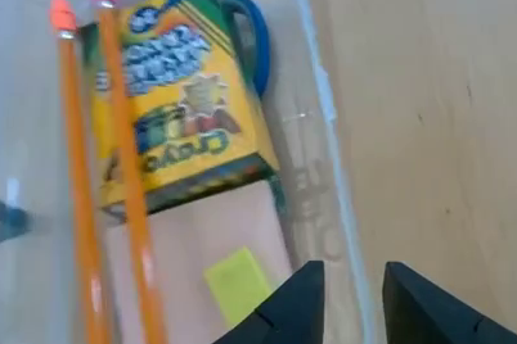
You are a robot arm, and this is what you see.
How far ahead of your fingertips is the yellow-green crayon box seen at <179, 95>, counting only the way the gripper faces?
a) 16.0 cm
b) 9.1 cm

b

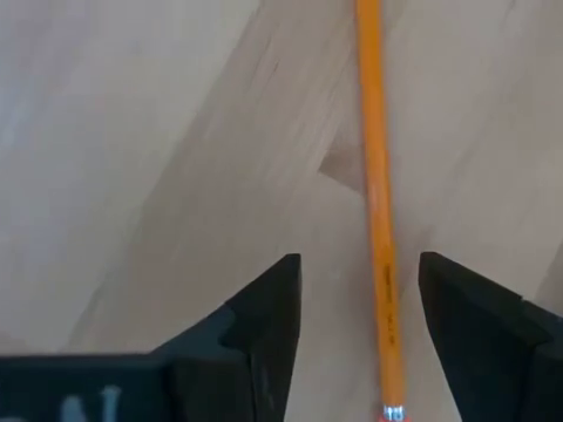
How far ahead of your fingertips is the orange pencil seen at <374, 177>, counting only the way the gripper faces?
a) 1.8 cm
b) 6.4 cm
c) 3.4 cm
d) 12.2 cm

c

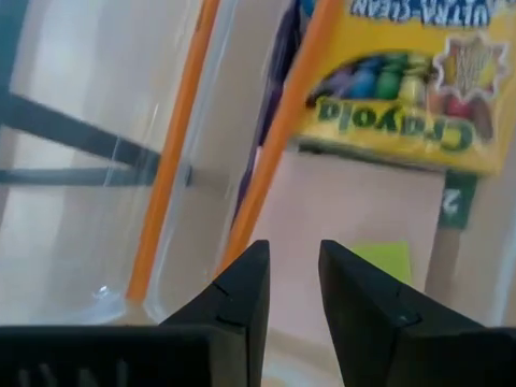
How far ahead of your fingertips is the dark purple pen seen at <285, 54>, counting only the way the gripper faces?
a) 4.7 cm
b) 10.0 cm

b

